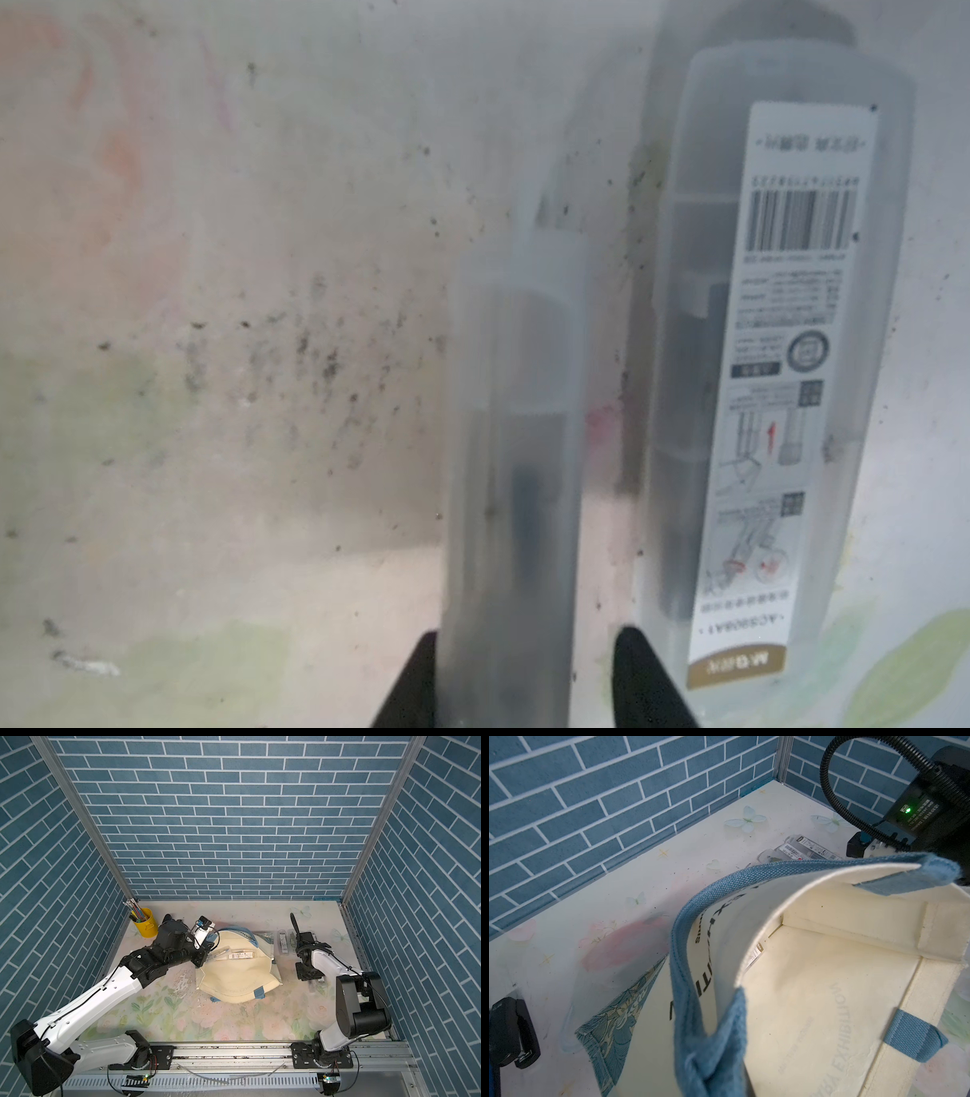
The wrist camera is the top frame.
[request] sideways + vertical offset from gripper axis to the labelled case near (781, 361)
Use inches. Just the number. Positive means right and down.
[reply] [1.9, -1.6]
[request] how far forward must the claw go to be level with the labelled case near (781, 361)
Use inches. Just the number.
[reply] 1.0
